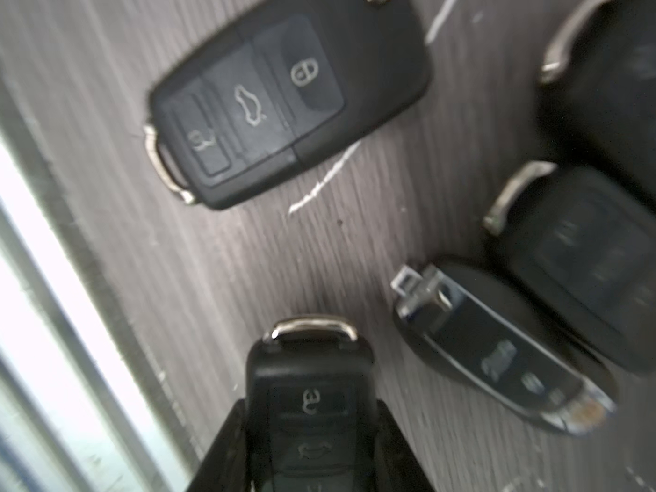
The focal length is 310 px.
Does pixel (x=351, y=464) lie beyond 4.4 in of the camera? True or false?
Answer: False.
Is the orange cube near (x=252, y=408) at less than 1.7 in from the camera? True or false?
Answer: I can't see the orange cube here.
